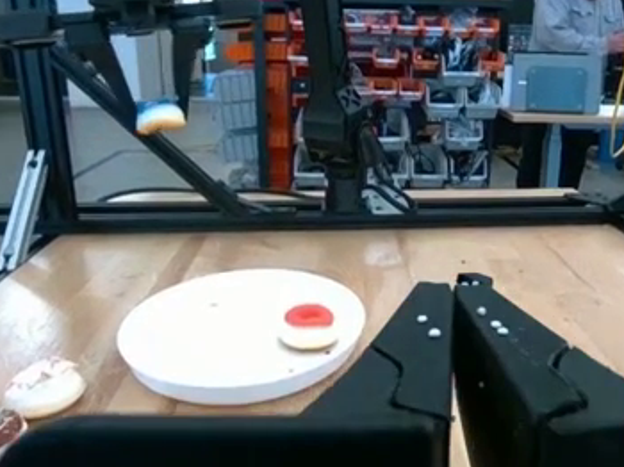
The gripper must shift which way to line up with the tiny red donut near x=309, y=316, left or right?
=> Left
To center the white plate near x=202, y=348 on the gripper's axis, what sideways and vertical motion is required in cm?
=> Left by 16.0 cm; down by 21.2 cm
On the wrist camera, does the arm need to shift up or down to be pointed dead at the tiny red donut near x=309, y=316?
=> Down
